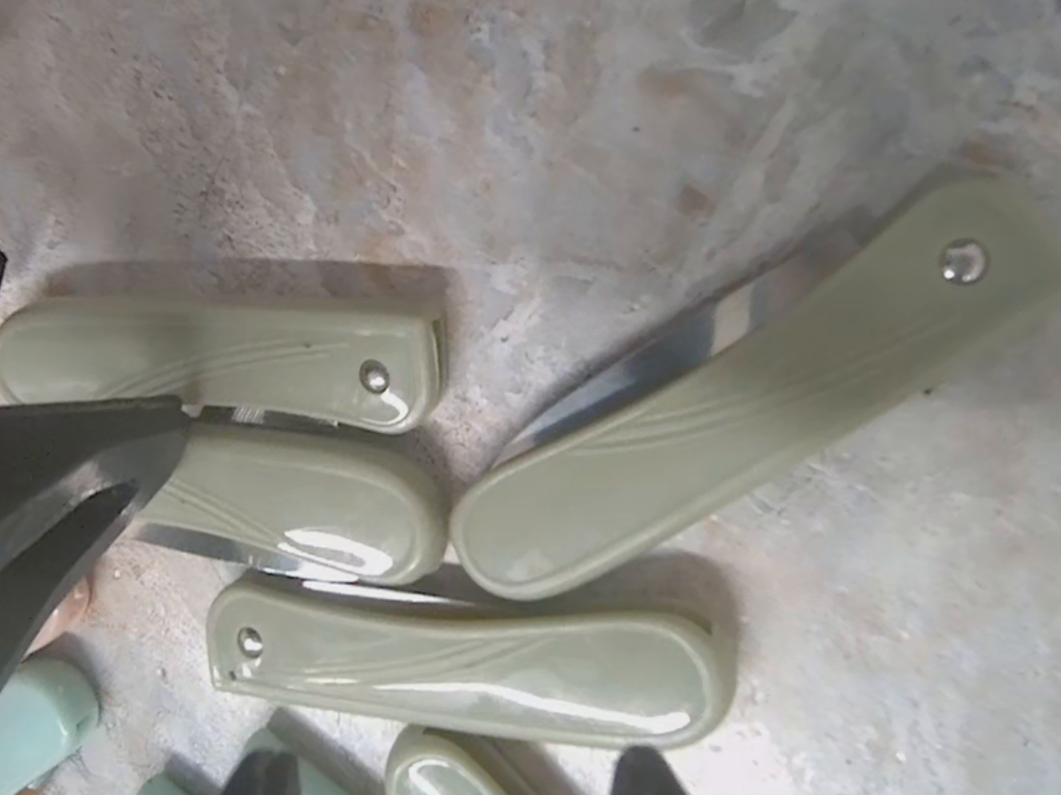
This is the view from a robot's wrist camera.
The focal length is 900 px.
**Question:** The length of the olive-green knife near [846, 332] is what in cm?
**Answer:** 10.3

